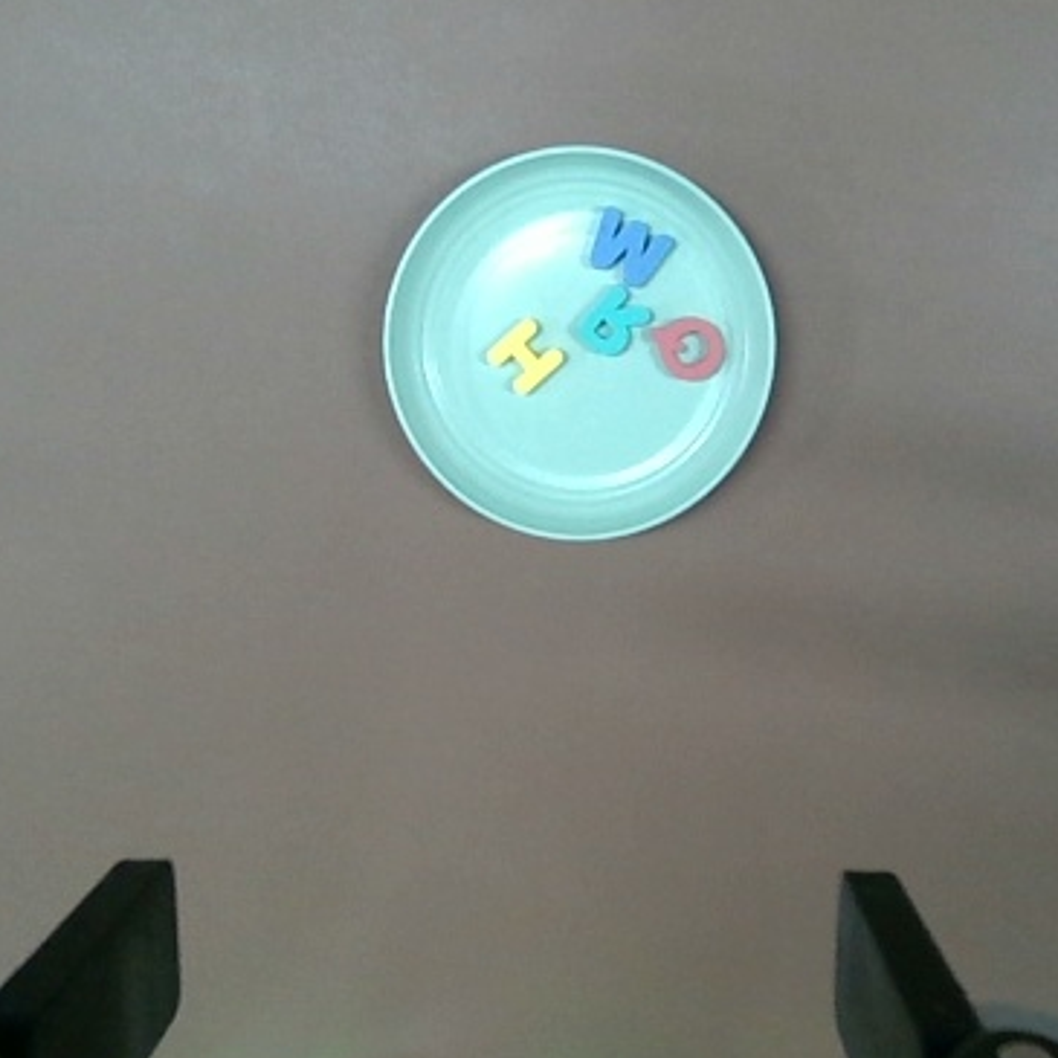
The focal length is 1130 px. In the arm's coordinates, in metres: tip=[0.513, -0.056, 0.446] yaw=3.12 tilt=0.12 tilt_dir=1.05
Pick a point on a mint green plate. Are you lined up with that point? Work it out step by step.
Mint green plate: at (639, 410)
Where the gripper would land: (609, 456)
Error right in the picture ~ 0.016 m
Error up in the picture ~ 0.024 m
Picture right, in the arm's axes = (cos(yaw), sin(yaw)) = (cos(3.12), sin(3.12)) = (-1.000, 0.022)
Picture up, in the arm's axes = (-sin(yaw), cos(yaw)) = (-0.022, -1.000)
Move = error right * picture right + error up * picture up = 0.016 * (-1.000, 0.022) + 0.024 * (-0.022, -1.000) = (-0.017, -0.024) m
New position = tip + move = (0.513, -0.056) + (-0.017, -0.024) = (0.496, -0.080) m
Distance to move = sqrt((-0.017)**2 + (-0.024)**2) = 0.029 m
Lined up (within 0.02 m)? 0.029 >= 0.02, so no
